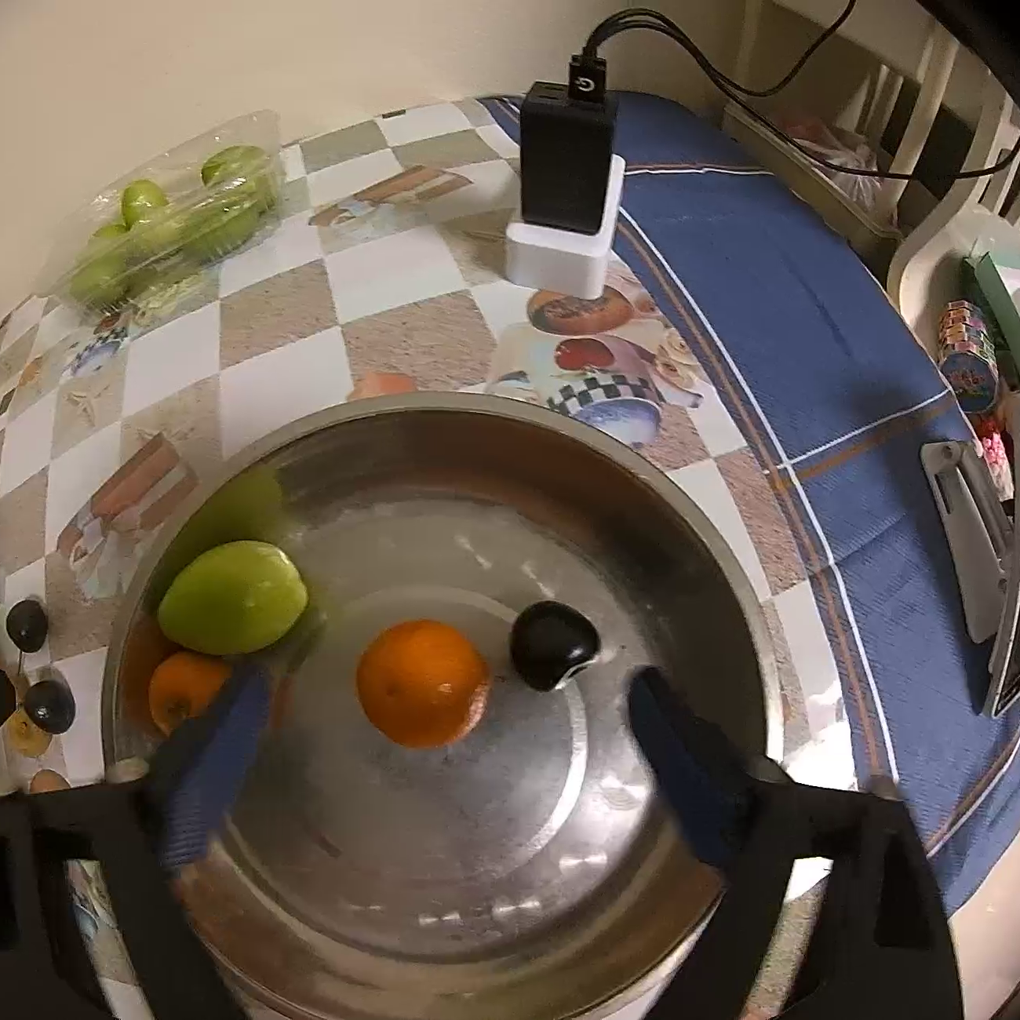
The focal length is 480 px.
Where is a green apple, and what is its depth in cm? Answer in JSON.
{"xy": [146, 200], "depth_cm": 24.6}
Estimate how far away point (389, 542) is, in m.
0.178
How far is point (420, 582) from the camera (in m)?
0.173
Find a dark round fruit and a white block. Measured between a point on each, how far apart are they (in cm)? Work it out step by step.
Dark round fruit: pixel (555, 639), depth ≈ 14.2 cm
White block: pixel (543, 256), depth ≈ 19.0 cm
Difference across the image ≈ 16.0 cm
Depth difference = 19.0 − 14.2 = 4.8 cm
Total distance = √(difference across the image² + depth difference²) = √(16.0² + 4.8²) = 16.7 cm
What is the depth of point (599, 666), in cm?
15.7
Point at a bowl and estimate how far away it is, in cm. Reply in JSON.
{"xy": [512, 872], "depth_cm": 13.9}
